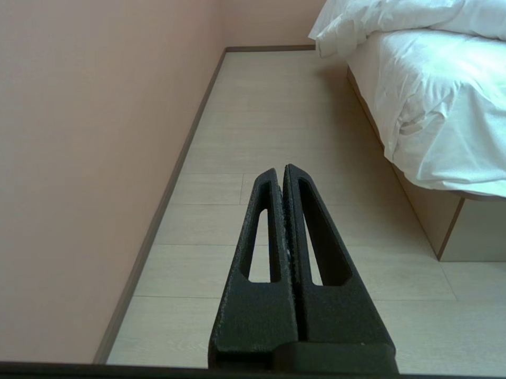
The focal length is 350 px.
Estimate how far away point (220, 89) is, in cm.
214.5
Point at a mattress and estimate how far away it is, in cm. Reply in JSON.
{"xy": [476, 99], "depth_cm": 67.1}
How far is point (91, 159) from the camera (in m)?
0.749
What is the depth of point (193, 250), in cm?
107.2
